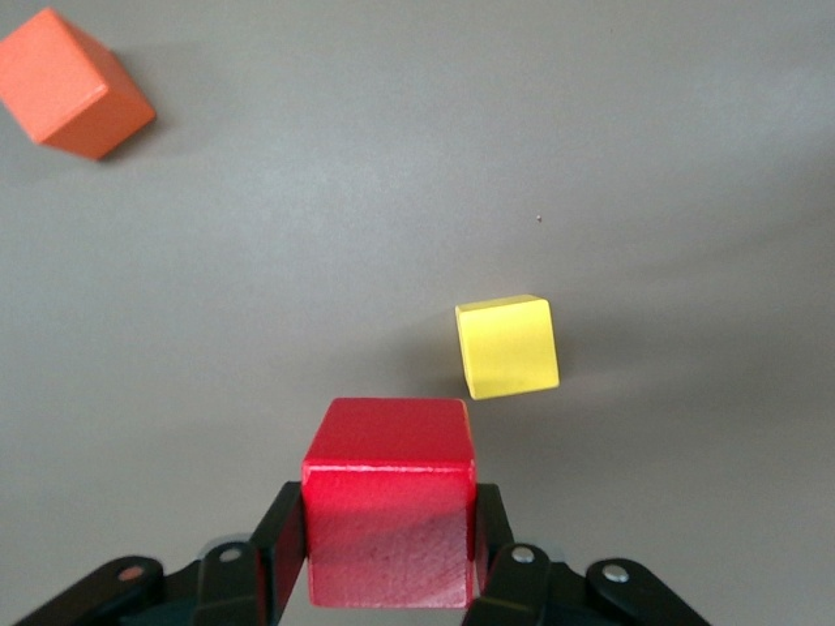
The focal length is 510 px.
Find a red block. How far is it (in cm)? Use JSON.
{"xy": [389, 519], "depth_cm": 14.7}
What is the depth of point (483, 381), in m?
0.278
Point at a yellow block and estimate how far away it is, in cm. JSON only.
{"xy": [508, 343], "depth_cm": 27.5}
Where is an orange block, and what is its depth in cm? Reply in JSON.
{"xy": [73, 85], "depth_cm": 25.8}
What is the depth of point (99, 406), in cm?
32.8
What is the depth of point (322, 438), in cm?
15.9
